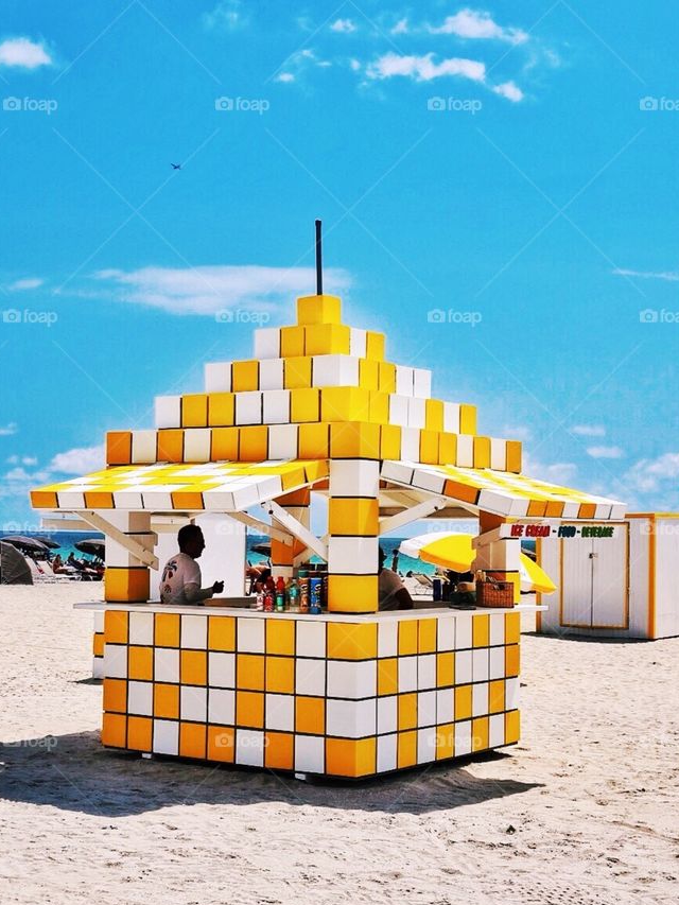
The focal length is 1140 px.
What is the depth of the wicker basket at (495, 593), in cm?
958.6
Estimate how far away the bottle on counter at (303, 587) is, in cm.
838.3
